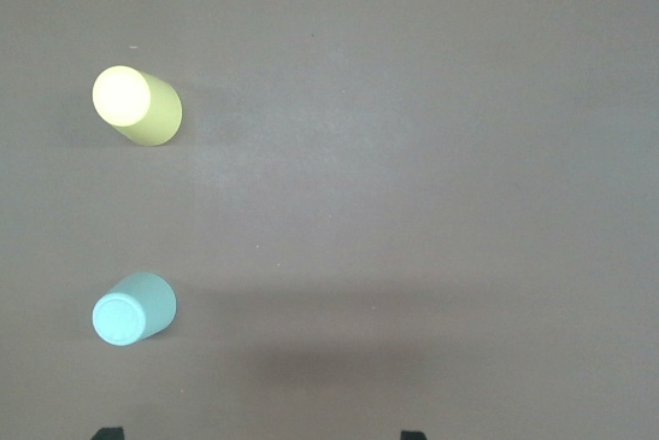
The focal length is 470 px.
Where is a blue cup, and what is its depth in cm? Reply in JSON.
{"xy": [139, 306], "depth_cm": 47.9}
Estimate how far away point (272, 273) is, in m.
0.552
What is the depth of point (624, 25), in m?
0.503
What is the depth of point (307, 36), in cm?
51.2
